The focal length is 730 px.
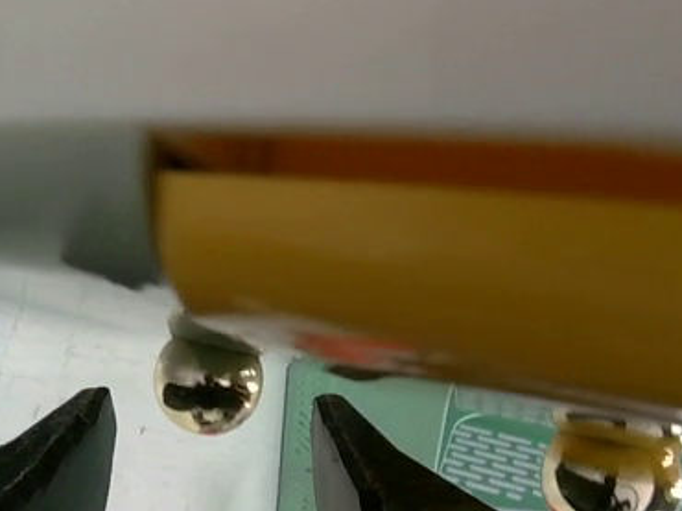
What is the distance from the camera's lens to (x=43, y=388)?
18.7 cm

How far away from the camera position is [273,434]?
40.0 cm

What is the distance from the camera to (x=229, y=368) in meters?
0.14

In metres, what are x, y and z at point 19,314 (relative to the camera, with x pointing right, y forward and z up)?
(-0.081, 0.173, -0.015)

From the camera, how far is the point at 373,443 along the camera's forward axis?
11.2 centimetres

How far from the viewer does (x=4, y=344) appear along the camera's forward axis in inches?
6.64

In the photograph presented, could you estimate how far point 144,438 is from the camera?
0.817 ft

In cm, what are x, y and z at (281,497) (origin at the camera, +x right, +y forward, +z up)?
(-3.6, 43.1, -14.8)

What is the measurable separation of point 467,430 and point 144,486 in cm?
42.6

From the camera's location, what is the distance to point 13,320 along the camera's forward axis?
0.561ft

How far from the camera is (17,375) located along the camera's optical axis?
175 mm

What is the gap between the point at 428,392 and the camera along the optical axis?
38.3cm

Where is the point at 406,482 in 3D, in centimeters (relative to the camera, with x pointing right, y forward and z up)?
(0.9, 9.5, -3.0)
